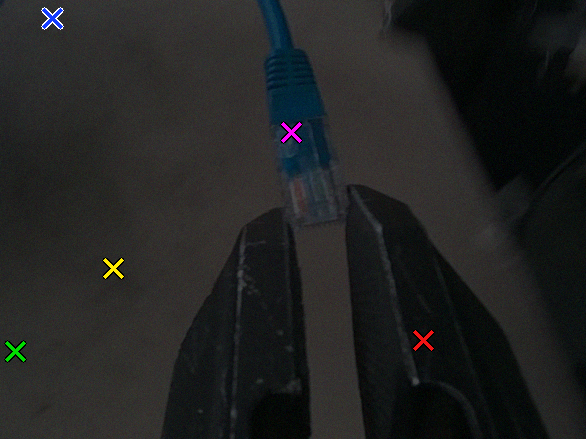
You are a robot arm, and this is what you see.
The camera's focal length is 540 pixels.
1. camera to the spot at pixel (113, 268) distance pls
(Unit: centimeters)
14.9cm
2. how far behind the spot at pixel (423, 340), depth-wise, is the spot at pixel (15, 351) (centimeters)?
5.9cm
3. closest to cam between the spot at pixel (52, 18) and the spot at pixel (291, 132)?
The spot at pixel (291, 132)
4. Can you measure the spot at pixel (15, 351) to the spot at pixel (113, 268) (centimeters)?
3.5cm
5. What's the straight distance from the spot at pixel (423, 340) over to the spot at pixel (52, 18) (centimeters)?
20.0cm
